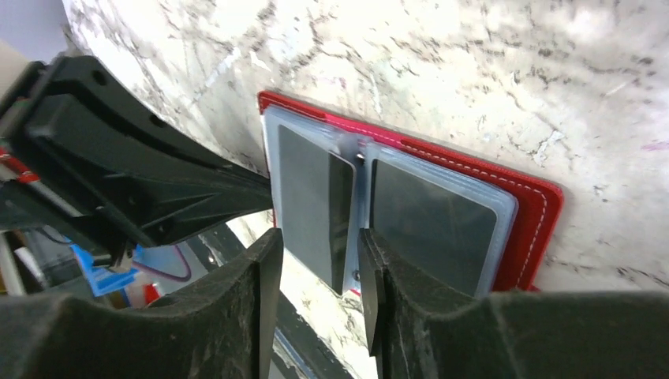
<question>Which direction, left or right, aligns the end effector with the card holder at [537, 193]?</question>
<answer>right</answer>
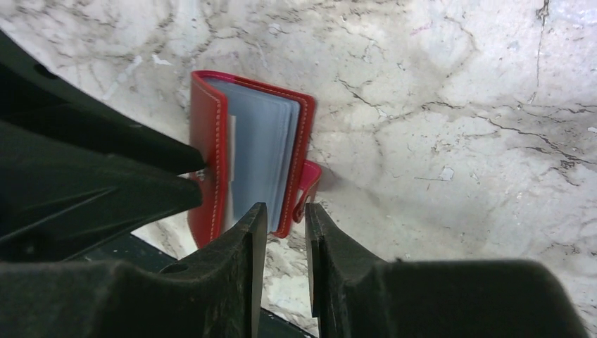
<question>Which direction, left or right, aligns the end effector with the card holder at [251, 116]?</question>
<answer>left</answer>
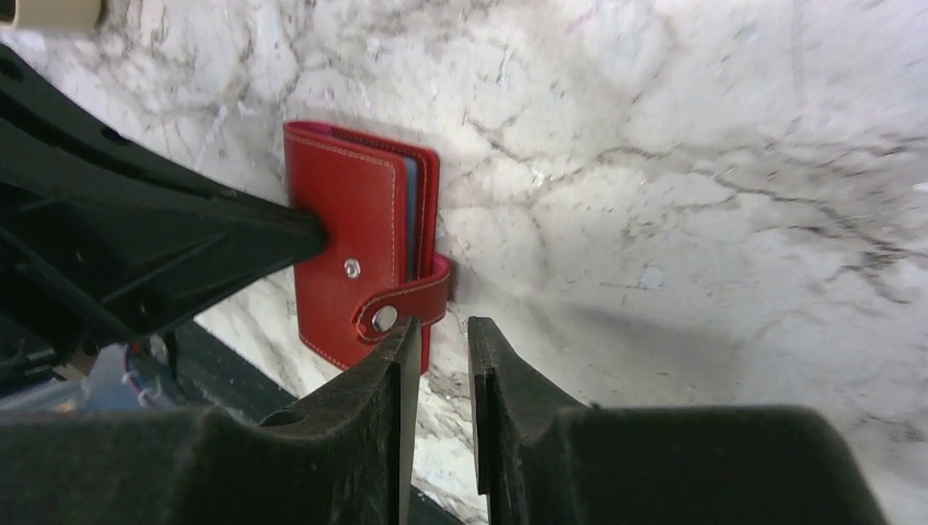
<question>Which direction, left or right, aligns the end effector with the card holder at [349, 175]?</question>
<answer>left</answer>
